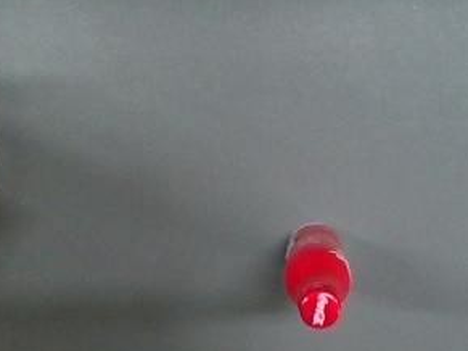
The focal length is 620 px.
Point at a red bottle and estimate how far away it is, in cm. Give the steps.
Pixel: (316, 261)
Opposite edges: (283, 276), (349, 276)
Apparent size = 349 - 283 = 66 px
Real size ≈ 5.0 cm
Depth = focal length · real size / apparent size = 620 · 5.0 / 66 = 47.0 cm
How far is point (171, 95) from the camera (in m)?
0.565
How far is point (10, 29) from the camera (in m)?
0.561
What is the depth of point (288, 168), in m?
0.574
